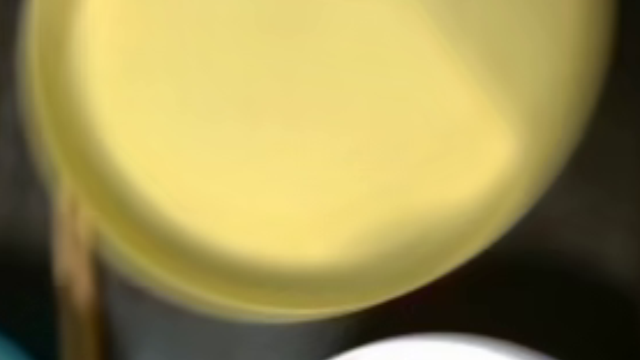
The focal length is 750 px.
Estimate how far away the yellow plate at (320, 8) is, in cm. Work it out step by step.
Physical size ~ 19.0 cm
Opposite edges: (24, 80), (599, 80)
Apparent size = 599 - 24 = 575 px
Distance = focal length * physical size / apparent size = 750 * 19.0 / 575 = 24.8 cm
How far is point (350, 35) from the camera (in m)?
0.248
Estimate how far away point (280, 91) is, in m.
0.255
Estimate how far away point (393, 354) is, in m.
0.232
